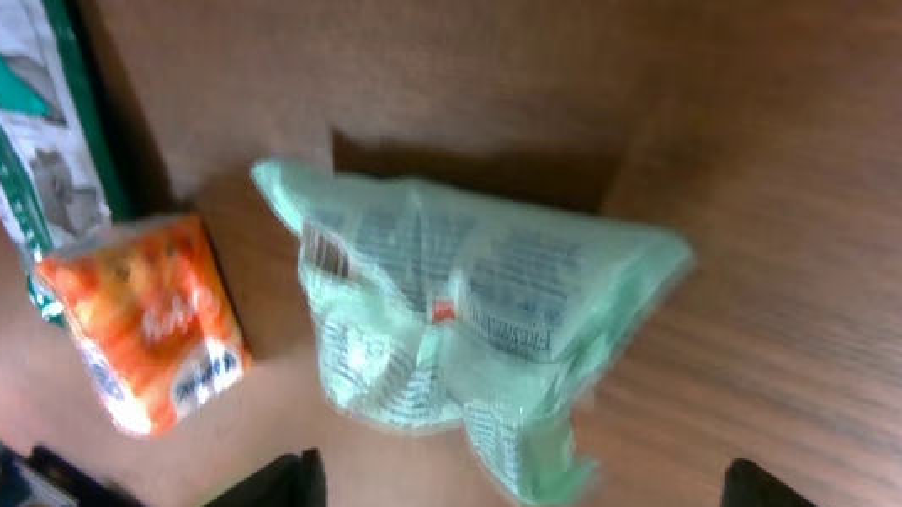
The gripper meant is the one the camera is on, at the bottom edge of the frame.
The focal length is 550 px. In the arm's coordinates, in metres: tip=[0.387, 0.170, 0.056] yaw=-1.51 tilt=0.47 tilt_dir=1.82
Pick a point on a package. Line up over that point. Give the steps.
Package: at (133, 280)
Where the gripper would land: (562, 403)
Error right in the image ≈ -0.162 m
Error up in the image ≈ -0.014 m, after correcting for the viewing angle (in raw pixels, the point is above the landing spot)
Image right, in the arm's axes = (cos(yaw), sin(yaw)) = (cos(-1.51), sin(-1.51)) = (0.061, -0.998)
Image up, in the arm's axes = (-sin(yaw), cos(yaw)) = (0.998, 0.061)
Move = error right × image right + error up × image up = -0.162 × (0.061, -0.998) + (-0.014) × (0.998, 0.061) = (-0.024, 0.161) m
Goal = tip + move = (0.387, 0.170) + (-0.024, 0.161) = (0.363, 0.331) m
Length of the move = √((-0.024)² + 0.161²) = 0.163 m
Already lined up (within 0.02 m)? 0.163 ≥ 0.02, so no
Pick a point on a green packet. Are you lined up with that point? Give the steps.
Green packet: at (482, 295)
Where the gripper would land: (562, 403)
Error right in the image ≈ -0.022 m
Error up in the image ≈ 0.017 m
Image right, in the arm's axes = (cos(yaw), sin(yaw)) = (cos(-1.51), sin(-1.51)) = (0.061, -0.998)
Image up, in the arm's axes = (-sin(yaw), cos(yaw)) = (0.998, 0.061)
Move = error right × image right + error up × image up = -0.022 × (0.061, -0.998) + 0.017 × (0.998, 0.061) = (0.016, 0.023) m
Goal = tip + move = (0.387, 0.170) + (0.016, 0.023) = (0.403, 0.193) m
Length of the move = √(0.016² + 0.023²) = 0.028 m
Lined up (within 0.02 m)? 0.028 ≥ 0.02, so no
